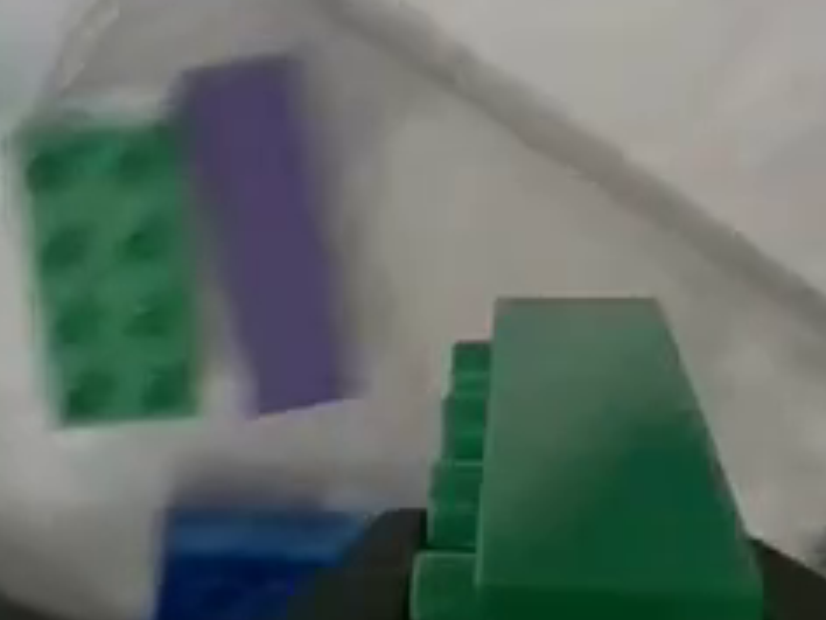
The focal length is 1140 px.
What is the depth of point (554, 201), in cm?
26.4
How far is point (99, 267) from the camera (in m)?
0.23
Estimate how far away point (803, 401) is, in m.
0.29
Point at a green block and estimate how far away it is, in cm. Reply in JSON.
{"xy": [106, 187], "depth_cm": 22.4}
